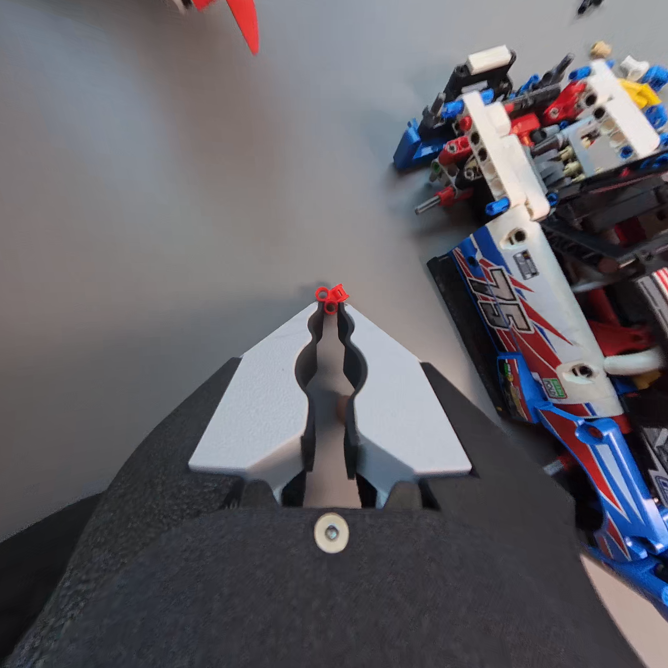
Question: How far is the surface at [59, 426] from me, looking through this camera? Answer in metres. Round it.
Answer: It's 0.14 m away.

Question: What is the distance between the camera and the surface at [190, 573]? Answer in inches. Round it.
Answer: 2 in, roughly.

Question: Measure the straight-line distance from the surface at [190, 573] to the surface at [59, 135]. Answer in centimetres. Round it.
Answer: About 21 cm apart.

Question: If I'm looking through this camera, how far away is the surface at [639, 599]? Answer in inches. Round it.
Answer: Looks like 6 in.

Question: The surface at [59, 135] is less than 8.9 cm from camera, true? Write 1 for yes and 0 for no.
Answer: 0

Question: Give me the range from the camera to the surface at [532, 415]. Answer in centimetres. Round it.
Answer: Maybe 14 cm.

